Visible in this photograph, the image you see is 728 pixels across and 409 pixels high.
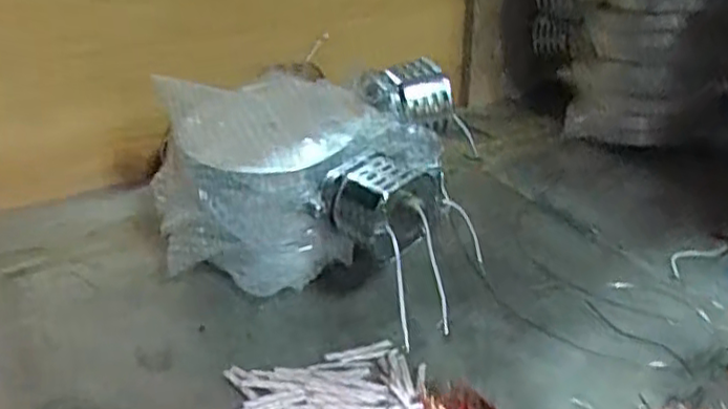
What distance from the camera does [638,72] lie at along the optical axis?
63.3cm

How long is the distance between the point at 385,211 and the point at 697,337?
209mm

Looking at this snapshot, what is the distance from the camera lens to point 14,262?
0.497 metres

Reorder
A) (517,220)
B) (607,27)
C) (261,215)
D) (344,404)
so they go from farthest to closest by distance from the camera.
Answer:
(607,27)
(517,220)
(261,215)
(344,404)

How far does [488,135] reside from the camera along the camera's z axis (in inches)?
26.69

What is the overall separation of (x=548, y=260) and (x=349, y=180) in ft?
0.601

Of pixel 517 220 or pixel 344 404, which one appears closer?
pixel 344 404

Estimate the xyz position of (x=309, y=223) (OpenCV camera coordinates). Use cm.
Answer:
(-3.4, 1.2, 43.7)

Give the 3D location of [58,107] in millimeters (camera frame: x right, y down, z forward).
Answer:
(-249, -79, 574)

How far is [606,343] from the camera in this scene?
1.395 ft

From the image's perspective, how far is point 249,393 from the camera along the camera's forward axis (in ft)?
1.261

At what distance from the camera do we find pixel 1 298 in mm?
474

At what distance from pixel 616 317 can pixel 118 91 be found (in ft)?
1.253

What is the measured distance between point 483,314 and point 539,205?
0.514 ft

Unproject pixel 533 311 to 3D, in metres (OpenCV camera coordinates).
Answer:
(0.109, 0.069, 0.455)

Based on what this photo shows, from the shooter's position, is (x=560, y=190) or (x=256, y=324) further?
(x=560, y=190)

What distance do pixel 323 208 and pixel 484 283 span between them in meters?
0.125

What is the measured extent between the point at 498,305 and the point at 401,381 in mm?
101

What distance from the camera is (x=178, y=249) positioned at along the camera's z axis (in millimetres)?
476

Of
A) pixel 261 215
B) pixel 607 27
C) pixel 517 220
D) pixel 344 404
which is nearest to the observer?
pixel 344 404

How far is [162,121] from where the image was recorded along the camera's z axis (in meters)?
0.563

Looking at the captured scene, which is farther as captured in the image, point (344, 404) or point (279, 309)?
point (279, 309)

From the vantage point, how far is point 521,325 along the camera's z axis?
44.6 cm
